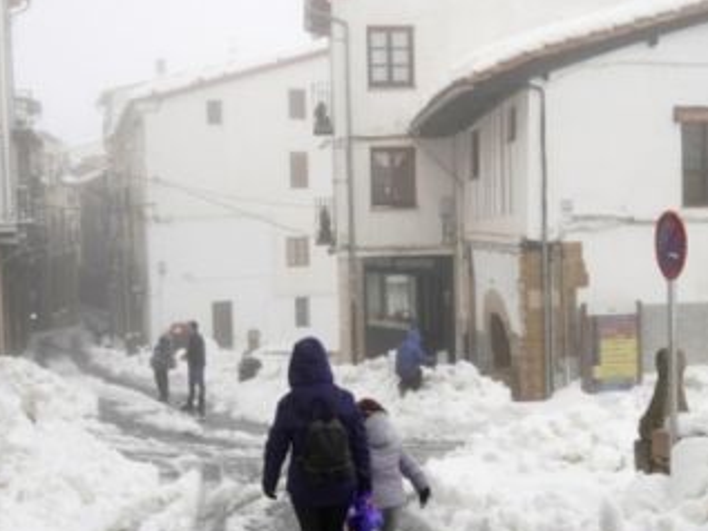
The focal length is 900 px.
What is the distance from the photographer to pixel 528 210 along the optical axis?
15.8 m

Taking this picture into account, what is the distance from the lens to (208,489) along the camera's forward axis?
10.7 meters

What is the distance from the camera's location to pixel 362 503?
665 centimetres

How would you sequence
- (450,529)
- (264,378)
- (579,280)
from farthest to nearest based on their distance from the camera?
(264,378) > (579,280) > (450,529)

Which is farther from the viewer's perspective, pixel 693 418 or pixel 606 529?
pixel 693 418

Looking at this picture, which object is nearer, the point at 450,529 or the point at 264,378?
the point at 450,529

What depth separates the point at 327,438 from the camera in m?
5.93

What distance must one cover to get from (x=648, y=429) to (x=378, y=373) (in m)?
11.9

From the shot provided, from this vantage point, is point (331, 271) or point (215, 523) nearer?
point (215, 523)

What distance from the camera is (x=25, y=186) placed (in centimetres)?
3421

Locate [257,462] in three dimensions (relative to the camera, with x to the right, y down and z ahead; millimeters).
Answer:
(-1301, 2695, 12408)

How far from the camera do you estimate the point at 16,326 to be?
123 feet

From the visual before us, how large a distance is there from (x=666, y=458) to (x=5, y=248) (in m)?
27.5

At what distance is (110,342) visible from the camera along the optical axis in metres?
43.0

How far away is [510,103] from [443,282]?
26.4ft

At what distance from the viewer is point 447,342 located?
81.5 ft

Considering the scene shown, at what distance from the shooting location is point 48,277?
49.5 metres

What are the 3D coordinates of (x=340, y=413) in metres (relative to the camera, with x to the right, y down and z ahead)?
(-0.09, 1.01, 6.17)

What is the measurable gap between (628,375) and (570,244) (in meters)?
2.46

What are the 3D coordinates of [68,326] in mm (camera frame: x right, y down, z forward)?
(-16425, 3518, 52497)

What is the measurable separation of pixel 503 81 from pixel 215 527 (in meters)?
9.95

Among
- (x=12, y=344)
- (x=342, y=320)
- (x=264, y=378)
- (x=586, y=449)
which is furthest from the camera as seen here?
(x=12, y=344)

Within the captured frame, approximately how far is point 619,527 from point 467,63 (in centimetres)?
1404
